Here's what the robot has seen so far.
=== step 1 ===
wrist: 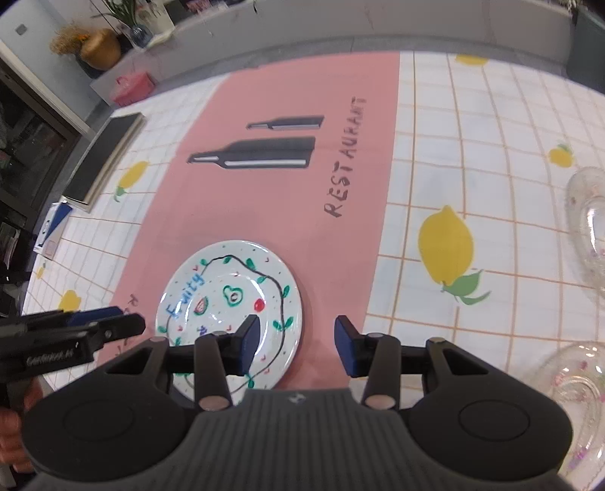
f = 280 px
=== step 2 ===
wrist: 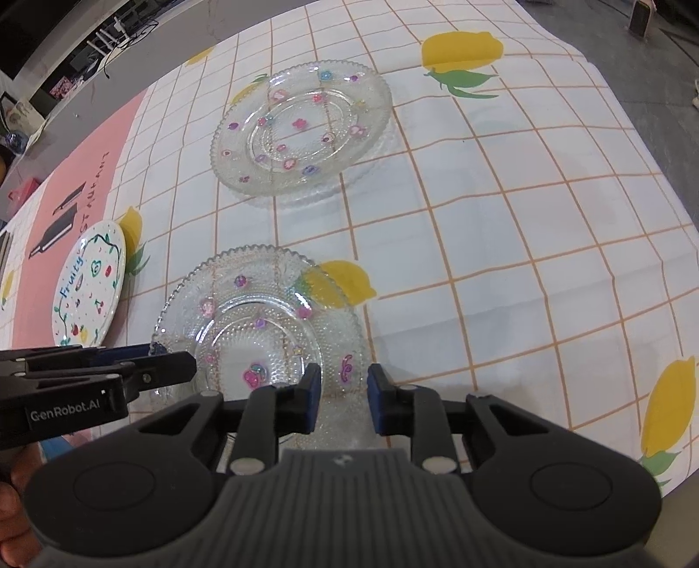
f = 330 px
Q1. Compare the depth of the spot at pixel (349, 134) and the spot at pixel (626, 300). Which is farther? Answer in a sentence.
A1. Of the spot at pixel (349, 134) and the spot at pixel (626, 300), the camera is farther from the spot at pixel (349, 134).

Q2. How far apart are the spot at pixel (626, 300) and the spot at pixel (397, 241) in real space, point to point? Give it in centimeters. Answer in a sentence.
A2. A string stretched from the spot at pixel (626, 300) to the spot at pixel (397, 241) would measure 15.0 cm.

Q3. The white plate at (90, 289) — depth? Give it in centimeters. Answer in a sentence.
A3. From the viewpoint of this photo, the white plate at (90, 289) is 25.3 cm away.

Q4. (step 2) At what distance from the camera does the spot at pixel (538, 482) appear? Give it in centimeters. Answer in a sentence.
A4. The camera is separated from the spot at pixel (538, 482) by 4.6 cm.

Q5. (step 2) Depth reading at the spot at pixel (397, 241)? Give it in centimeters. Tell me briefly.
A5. The spot at pixel (397, 241) sits 19.1 cm from the camera.

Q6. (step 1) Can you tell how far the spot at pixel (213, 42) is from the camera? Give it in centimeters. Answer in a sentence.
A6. The z-distance from the camera to the spot at pixel (213, 42) is 121.5 cm.

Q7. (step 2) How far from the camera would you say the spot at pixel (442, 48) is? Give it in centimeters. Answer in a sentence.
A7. The spot at pixel (442, 48) has a depth from the camera of 23.2 cm.

